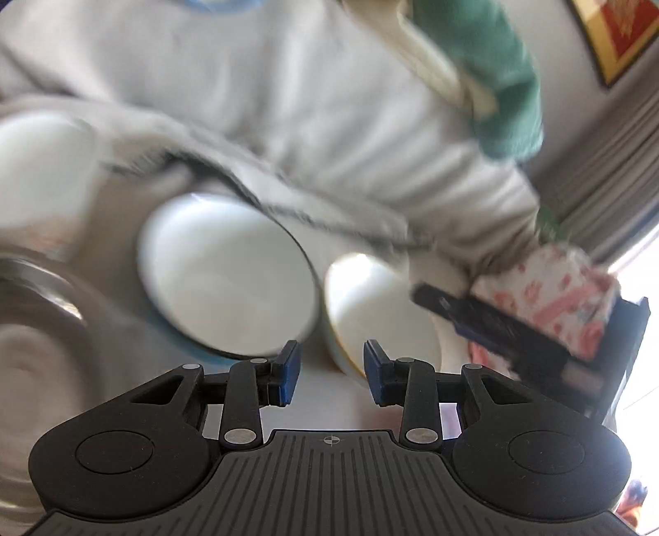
Point (387,417) vs point (503,176), which is nearer the lens?
point (387,417)
What's the depth to point (327,230)?
16.9 inches
Checking: how far is point (330,420) from point (387,417)?
3.0 inches
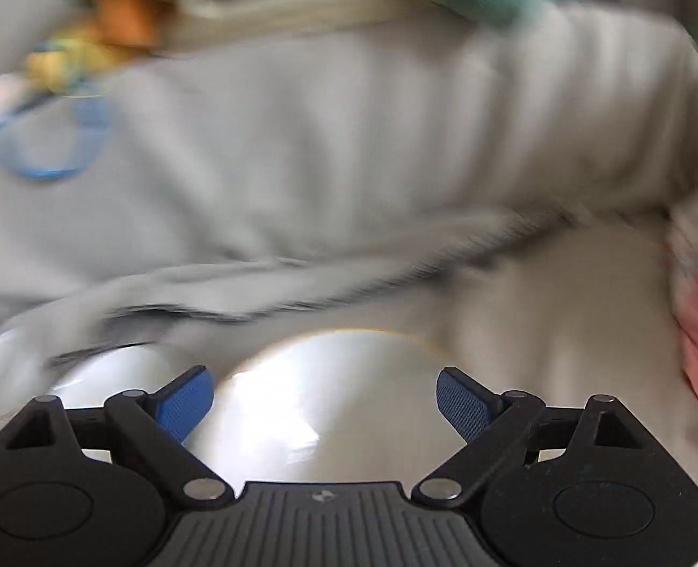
Point (406,118) vs point (615,367), which is nearer the lens?
point (615,367)
What's the depth to point (136,296)?
17.3 inches
Checking: how far is point (254,12) from point (406,118)?
7.3 inches
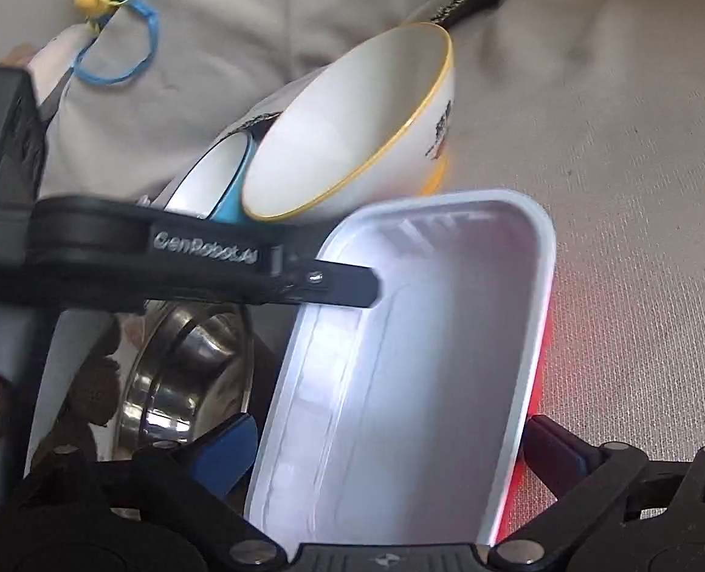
Point (656,495) vs point (372,496), which is nearer the lens?
point (656,495)
What's the depth to point (328,380)?
7.4 inches
Checking: how far is point (656,495) from point (170,470)?
3.8 inches
